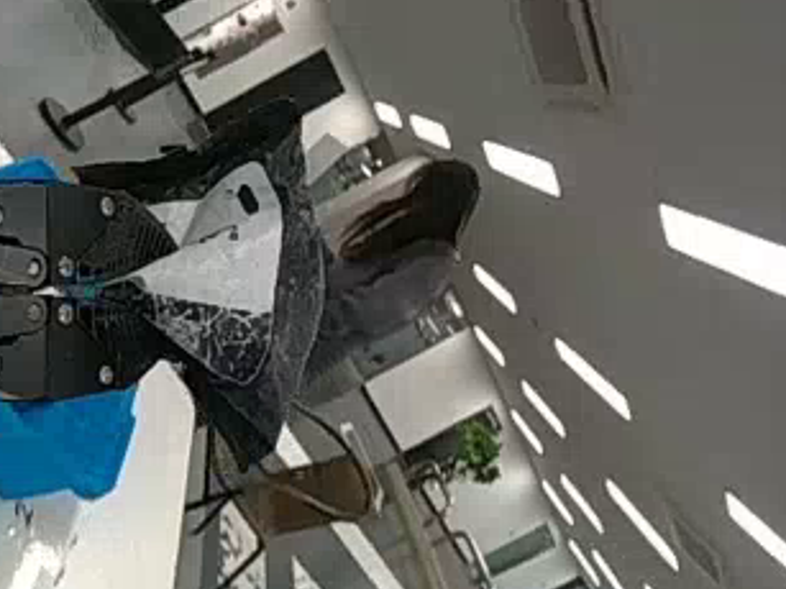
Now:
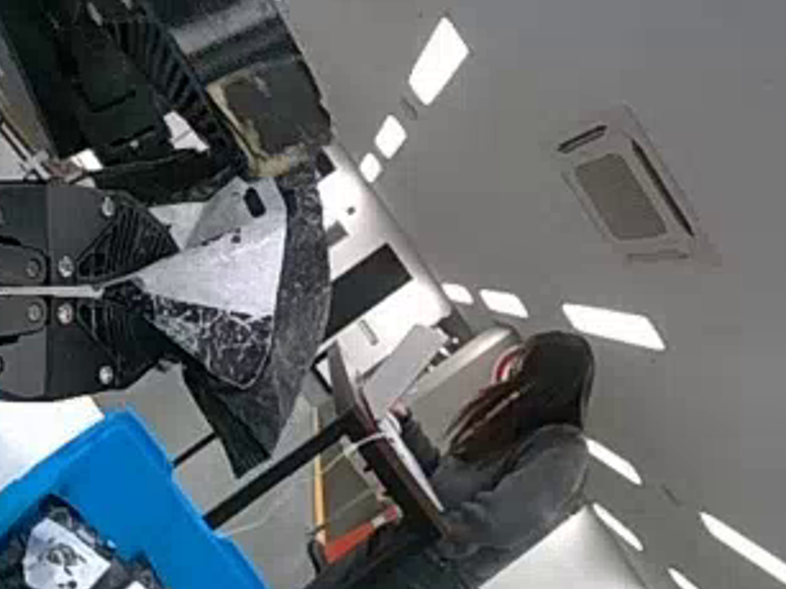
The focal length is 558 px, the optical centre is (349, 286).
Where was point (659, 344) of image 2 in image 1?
[556, 190]
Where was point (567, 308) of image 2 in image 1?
[485, 145]
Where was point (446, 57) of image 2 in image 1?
out of view
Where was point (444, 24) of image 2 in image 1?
out of view
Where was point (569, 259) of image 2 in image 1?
[497, 97]
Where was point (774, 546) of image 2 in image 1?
[601, 367]
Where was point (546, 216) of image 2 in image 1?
[484, 47]
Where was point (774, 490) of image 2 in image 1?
[613, 325]
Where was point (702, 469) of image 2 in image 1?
[565, 304]
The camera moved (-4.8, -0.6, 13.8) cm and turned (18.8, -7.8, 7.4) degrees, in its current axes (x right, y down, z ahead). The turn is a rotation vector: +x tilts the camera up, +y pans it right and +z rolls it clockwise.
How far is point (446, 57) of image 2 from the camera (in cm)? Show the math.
In image 1: out of view, so can't triangulate
Estimated depth ≈ 397.8 cm
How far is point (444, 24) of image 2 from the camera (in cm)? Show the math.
In image 1: out of view, so can't triangulate
Estimated depth ≈ 371.5 cm
